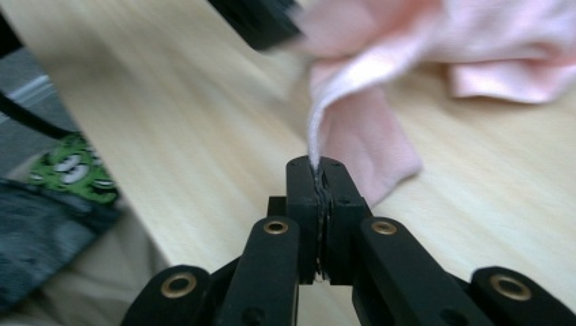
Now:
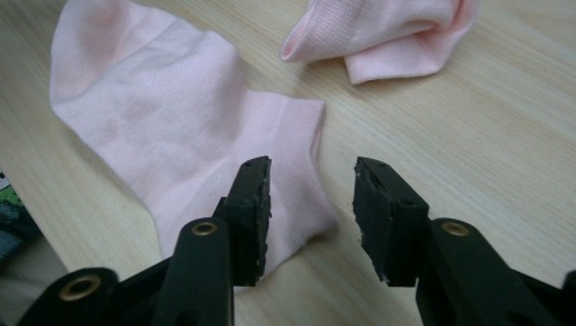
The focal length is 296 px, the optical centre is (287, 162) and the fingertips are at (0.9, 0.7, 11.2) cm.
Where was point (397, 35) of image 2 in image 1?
[513, 56]
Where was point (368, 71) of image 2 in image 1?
[480, 87]
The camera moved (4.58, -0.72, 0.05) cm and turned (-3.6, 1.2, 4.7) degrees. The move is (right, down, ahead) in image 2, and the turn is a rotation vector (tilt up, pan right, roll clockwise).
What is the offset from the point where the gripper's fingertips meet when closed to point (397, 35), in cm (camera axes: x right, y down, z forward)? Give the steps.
Same point in image 1: (513, 56)
Lens distortion: small
Without the rotation = (513, 56) rotated by (3.6, -1.2, -4.7) degrees = (499, 18)
Shift in x = 499 - 397 = 102 px
Pixels from centre = 499 - 287 = 212 px
Depth = (focal length · move right - pixels from centre · move ahead) / shift = (296 · 4.58 - 212 · 0.05) / 102 = (1355.68 - 10.6) / 102 = 1345.08 / 102 = 13.2 cm
Right of the camera = (x - centre x) · depth / focal length = (397 - 287) · 13.2 / 296 = 4.9 cm
Down from the camera = (y - centre y) · depth / focal length = (35 - 162) · 13.2 / 296 = -5.7 cm
Offset = (right, down, depth) - fingertips = (4.9, -5.7, 13.2) - (0.9, 0.7, 11.2) = (4.0, -6.4, 2.0) cm
Between the fingers? no
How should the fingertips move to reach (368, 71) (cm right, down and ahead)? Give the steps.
Same point in image 1: (480, 87)
Lens distortion: small
Without the rotation = (480, 87) rotated by (3.6, -1.2, -4.7) degrees = (467, 52)
Shift in x = 467 - 368 = 99 px
Pixels from centre = 467 - 287 = 180 px
Depth = (focal length · move right - pixels from centre · move ahead) / shift = (296 · 4.58 - 180 · 0.05) / 99 = (1355.68 - 9) / 99 = 1346.68 / 99 = 13.6 cm
Right of the camera = (x - centre x) · depth / focal length = (368 - 287) · 13.6 / 296 = 3.7 cm
Down from the camera = (y - centre y) · depth / focal length = (71 - 162) · 13.6 / 296 = -4.2 cm
Offset = (right, down, depth) - fingertips = (3.7, -4.2, 13.6) - (0.9, 0.7, 11.2) = (2.8, -4.9, 2.4) cm
Between the fingers? no
